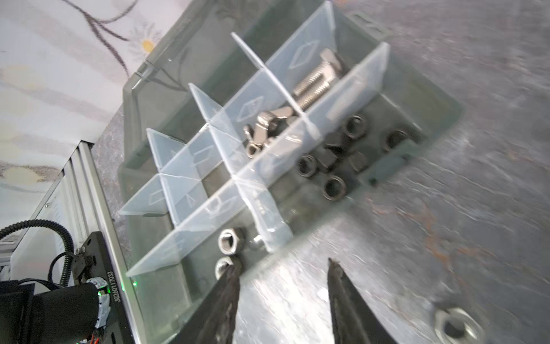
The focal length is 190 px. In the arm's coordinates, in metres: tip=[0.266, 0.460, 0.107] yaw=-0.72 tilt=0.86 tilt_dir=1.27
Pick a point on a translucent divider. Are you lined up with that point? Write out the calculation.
Translucent divider: pixel (147, 202)
Going straight down, the gripper lands at: (323, 254)
Gap right in the image ≈ -0.193 m
Gap up in the image ≈ 0.049 m
Image right, in the arm's axes = (cos(yaw), sin(yaw)) = (cos(-0.72), sin(-0.72)) = (0.752, -0.659)
Image up, in the arm's axes = (-sin(yaw), cos(yaw)) = (0.659, 0.752)
Move = gap right × image right + gap up × image up = -0.193 × (0.752, -0.659) + 0.049 × (0.659, 0.752) = (-0.113, 0.164) m
New position = tip + move = (0.266, 0.460) + (-0.113, 0.164) = (0.153, 0.624) m
Distance to move = √((-0.113)² + 0.164²) = 0.199 m
Lined up (within 0.02 m)? 0.199 ≥ 0.02, so no
